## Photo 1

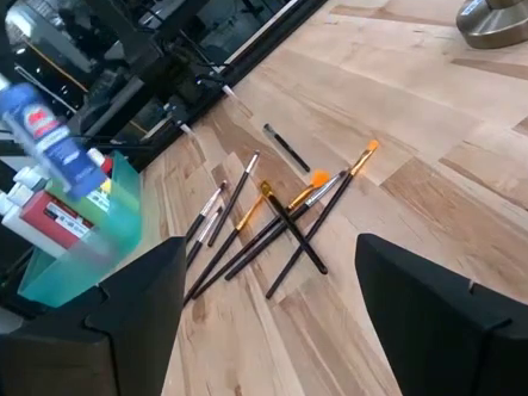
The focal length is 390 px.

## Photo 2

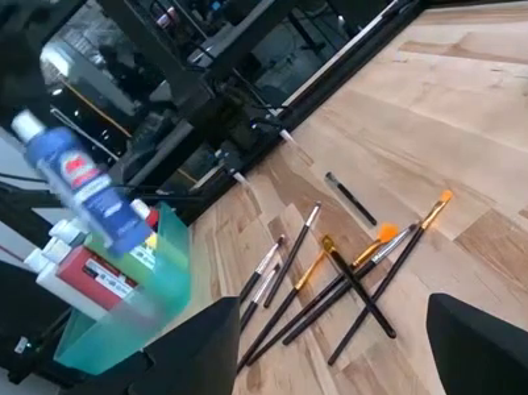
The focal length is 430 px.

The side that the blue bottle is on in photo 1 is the left.
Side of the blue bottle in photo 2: left.
